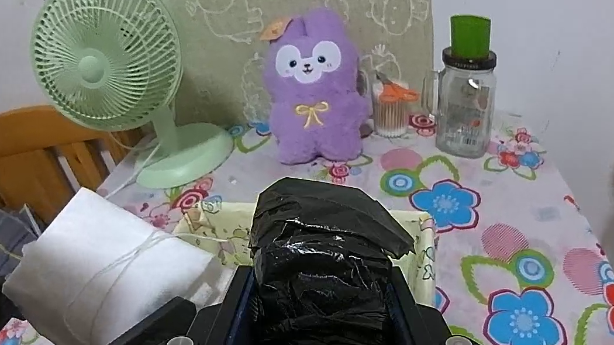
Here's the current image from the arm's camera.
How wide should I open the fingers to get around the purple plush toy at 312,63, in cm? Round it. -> 12 cm
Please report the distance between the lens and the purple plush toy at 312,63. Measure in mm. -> 460 mm
